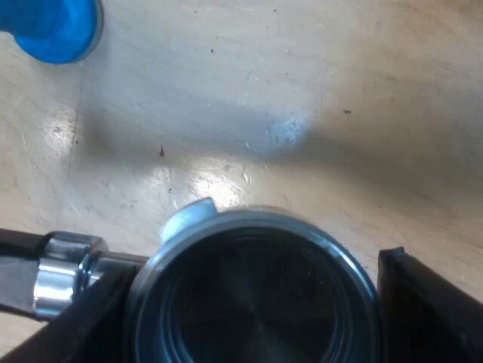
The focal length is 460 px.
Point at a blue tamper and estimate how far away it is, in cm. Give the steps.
Position in the image: (56, 26)
Opposite edges: (5, 32), (101, 32)
Size in pixels = 101 - 5 = 96 px
True size ≈ 4.8 cm
Distance from the camera = focal length * true size / size in pixels = 460 * 4.8 / 96 = 23.0 cm
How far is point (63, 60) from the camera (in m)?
0.25
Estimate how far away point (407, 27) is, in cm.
21.8
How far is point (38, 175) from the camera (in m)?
0.28
